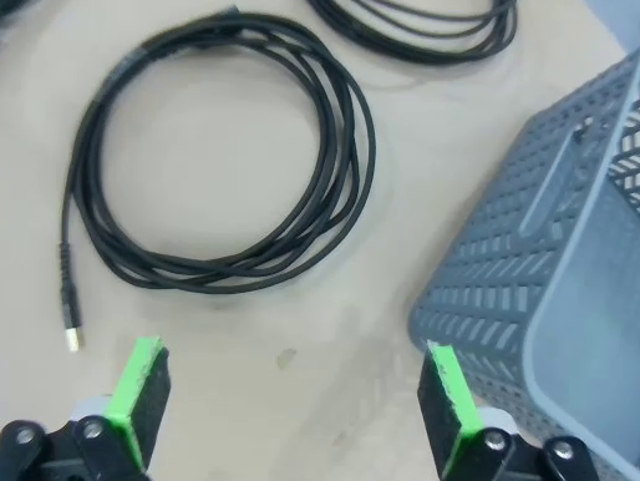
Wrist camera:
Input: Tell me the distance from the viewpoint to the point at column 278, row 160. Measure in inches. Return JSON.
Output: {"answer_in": 10}
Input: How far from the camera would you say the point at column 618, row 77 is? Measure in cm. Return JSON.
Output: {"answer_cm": 20}
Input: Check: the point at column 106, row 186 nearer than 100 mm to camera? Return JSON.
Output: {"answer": false}
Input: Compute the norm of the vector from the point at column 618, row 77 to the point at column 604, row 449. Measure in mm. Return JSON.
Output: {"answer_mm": 187}
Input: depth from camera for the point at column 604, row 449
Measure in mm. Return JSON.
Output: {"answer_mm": 150}
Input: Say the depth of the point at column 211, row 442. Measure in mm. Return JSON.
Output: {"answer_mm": 235}
